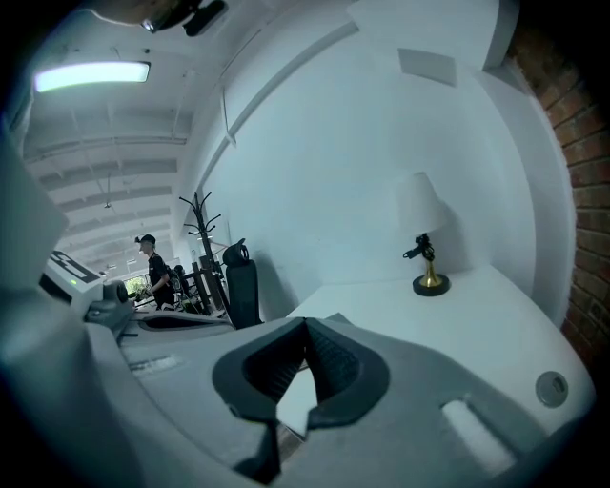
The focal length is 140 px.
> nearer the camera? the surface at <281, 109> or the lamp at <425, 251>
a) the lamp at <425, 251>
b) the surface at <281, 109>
a
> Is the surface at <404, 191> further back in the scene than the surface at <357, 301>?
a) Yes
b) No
b
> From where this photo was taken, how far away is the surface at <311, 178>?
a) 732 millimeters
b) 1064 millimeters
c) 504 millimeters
a
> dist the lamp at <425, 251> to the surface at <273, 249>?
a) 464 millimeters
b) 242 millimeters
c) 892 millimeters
c
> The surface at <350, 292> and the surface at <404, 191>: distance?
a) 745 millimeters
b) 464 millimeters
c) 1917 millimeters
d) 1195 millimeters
b
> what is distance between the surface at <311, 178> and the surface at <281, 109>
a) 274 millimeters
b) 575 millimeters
b
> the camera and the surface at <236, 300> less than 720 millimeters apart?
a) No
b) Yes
a
